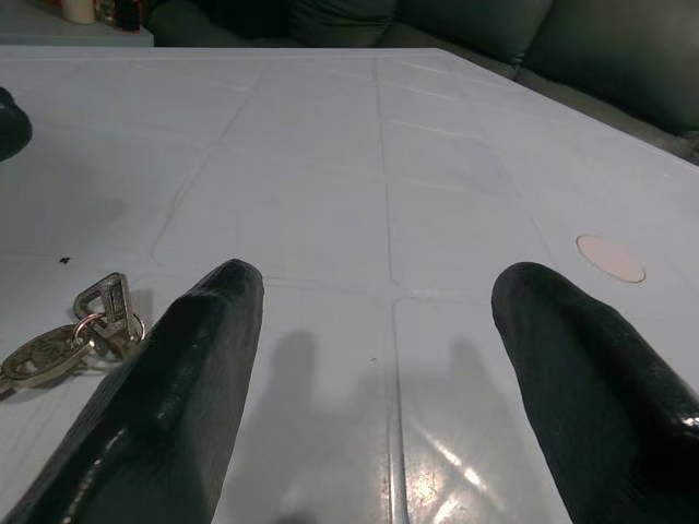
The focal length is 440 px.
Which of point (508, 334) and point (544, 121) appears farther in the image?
point (544, 121)

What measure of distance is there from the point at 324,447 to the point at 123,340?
79 millimetres

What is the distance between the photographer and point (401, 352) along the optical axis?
0.620 feet

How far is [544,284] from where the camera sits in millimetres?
87

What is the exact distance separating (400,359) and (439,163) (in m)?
0.22

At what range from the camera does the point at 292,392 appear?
16.0 centimetres

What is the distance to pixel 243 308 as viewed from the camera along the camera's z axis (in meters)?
0.09

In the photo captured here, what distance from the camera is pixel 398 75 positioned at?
1.746 ft

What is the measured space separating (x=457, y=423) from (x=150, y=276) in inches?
5.31

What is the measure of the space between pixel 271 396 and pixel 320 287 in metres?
0.06

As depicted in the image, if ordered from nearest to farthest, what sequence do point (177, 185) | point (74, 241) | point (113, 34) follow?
point (74, 241) → point (177, 185) → point (113, 34)

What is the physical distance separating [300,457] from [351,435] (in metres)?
0.02

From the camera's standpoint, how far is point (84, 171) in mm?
227

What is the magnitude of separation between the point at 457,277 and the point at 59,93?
27.3 centimetres

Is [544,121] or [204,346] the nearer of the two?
[204,346]

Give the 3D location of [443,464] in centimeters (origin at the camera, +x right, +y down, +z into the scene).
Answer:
(3.3, 7.3, 15.4)

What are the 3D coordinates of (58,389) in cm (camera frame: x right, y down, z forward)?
(-8.9, 4.1, 13.7)

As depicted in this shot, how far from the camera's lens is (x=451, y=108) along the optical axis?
485mm

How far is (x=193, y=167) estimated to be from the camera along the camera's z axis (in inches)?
10.12

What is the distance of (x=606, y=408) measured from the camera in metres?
0.06

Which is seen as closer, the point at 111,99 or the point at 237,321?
the point at 237,321

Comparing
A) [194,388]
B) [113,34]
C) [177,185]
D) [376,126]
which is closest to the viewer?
[194,388]

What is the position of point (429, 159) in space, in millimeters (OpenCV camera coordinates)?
(65, -77, 357)
